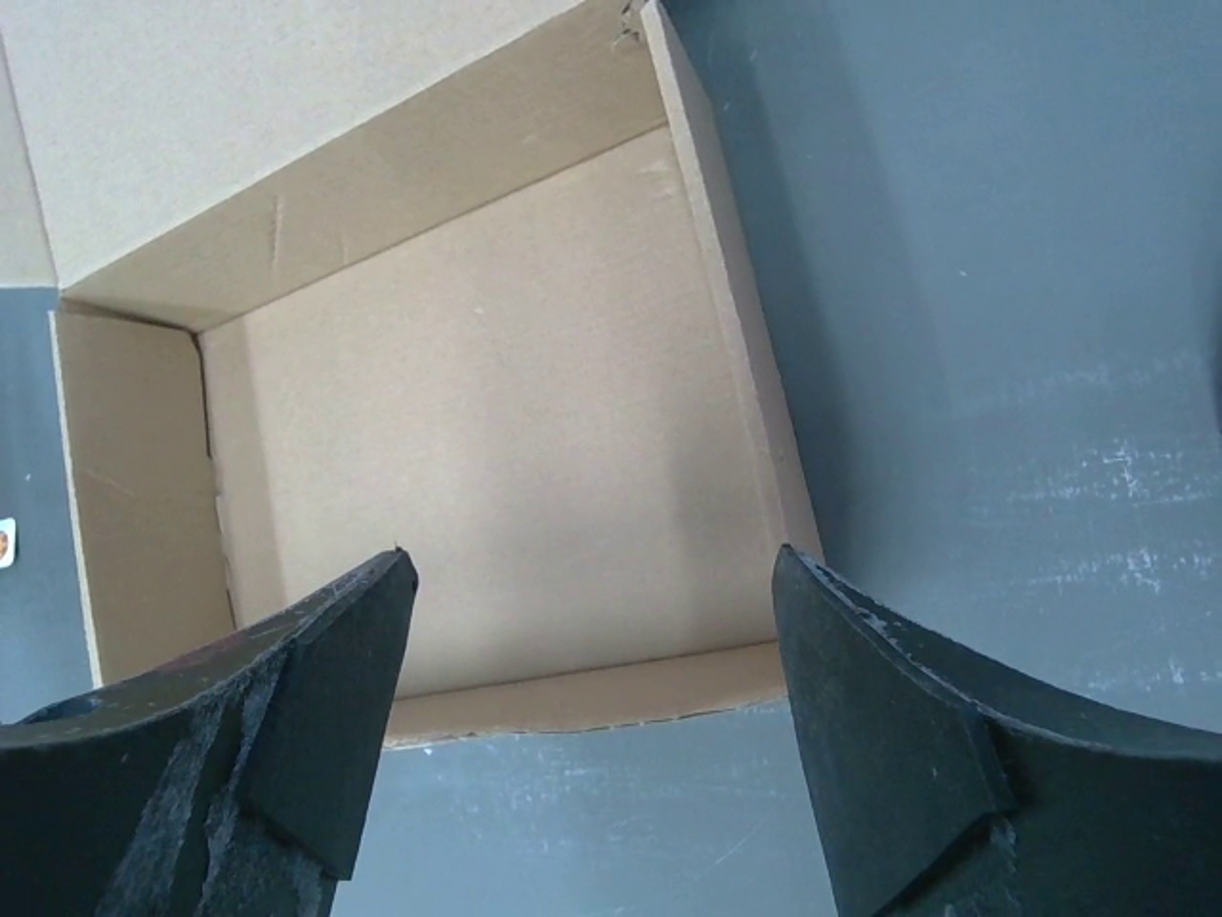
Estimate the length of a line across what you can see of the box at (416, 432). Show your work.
Real size ≈ 19.6 cm
Edges: (349, 130), (483, 732)
Size in pixels = √((483 − 349)² + (732 − 130)²) = 617 px
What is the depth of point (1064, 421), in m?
0.212
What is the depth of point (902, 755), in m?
0.088
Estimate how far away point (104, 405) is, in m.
0.300
